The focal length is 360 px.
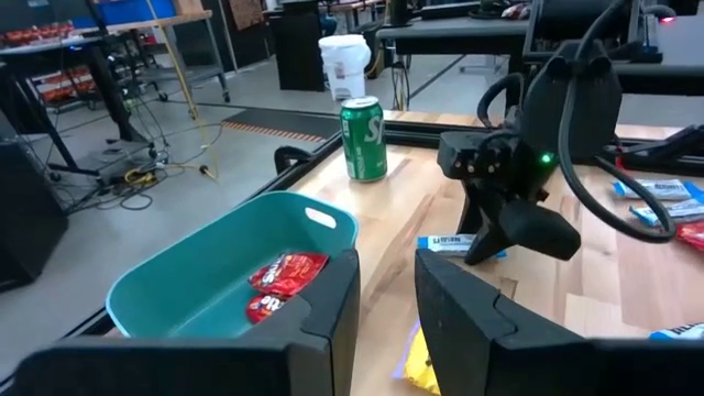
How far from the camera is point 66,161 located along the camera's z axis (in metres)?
2.864

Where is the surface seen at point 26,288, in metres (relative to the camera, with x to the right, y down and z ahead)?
(-1.686, 0.449, 1.813)

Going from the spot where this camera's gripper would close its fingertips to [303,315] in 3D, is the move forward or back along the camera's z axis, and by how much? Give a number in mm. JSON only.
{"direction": "back", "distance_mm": 45}

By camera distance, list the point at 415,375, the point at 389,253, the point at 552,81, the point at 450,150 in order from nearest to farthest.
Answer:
the point at 552,81 < the point at 415,375 < the point at 450,150 < the point at 389,253

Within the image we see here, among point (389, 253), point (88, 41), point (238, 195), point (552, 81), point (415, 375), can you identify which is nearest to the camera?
point (552, 81)

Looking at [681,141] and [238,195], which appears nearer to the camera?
[681,141]

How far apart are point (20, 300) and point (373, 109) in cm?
217.1

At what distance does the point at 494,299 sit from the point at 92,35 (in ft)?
11.782

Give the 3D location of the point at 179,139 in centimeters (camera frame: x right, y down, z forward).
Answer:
(-171.4, -60.7, 346.9)

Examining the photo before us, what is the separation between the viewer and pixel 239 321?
35.5cm

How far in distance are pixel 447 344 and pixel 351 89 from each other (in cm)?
391.6

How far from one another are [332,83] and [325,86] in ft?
1.251

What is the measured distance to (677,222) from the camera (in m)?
0.396

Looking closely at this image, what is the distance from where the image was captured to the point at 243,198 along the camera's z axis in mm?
2372

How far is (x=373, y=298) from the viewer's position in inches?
14.33

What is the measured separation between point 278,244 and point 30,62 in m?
3.037

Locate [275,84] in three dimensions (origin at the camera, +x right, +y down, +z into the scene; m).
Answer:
(-1.069, -1.574, 4.782)

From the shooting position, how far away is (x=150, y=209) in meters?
2.391

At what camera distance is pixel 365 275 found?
395 millimetres

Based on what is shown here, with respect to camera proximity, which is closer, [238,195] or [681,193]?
[681,193]

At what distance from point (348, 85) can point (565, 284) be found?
12.073ft

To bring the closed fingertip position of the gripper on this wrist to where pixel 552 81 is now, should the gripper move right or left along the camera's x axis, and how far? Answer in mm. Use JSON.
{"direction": "right", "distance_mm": 127}

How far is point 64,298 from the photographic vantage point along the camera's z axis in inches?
67.86

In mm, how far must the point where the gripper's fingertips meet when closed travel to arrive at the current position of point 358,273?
23

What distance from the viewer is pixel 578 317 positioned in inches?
12.46

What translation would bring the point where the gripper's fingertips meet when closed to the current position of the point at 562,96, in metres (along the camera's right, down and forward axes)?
(0.134, -0.092, 0.135)

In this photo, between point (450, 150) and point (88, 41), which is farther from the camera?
point (88, 41)
